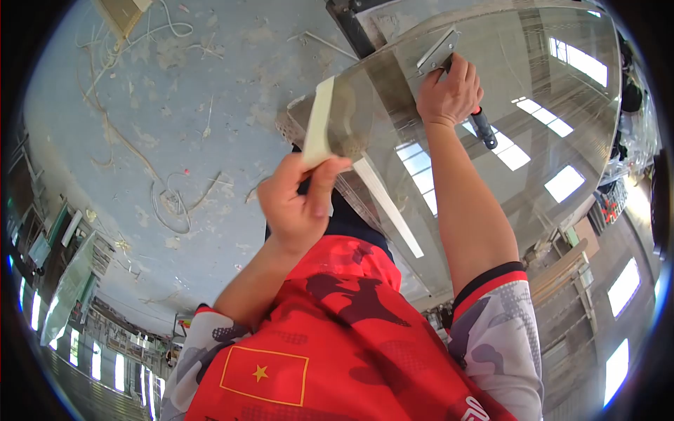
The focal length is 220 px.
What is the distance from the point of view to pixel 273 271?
25.2cm

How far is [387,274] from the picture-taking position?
48.7 cm

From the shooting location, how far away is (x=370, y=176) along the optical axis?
41.7cm

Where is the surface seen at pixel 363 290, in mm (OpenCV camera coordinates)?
(34, 120, 286)

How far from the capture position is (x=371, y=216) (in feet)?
1.664

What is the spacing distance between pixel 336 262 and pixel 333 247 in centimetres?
3.3

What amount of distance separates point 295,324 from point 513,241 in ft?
0.853

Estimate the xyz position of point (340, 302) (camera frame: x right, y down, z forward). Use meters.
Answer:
(0.001, 0.118, 0.242)

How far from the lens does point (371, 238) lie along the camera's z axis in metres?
0.544

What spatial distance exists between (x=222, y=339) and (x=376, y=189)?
0.391 m

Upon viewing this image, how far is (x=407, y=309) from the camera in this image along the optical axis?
24.6cm

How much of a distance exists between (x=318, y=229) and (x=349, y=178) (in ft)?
0.684

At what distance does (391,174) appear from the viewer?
1465 mm

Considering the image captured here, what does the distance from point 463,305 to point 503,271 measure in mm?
61

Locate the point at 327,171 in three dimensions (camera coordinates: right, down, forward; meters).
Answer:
(-0.011, -0.031, 0.196)

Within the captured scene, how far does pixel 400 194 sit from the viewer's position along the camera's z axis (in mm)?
1617

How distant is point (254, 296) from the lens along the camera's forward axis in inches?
10.15
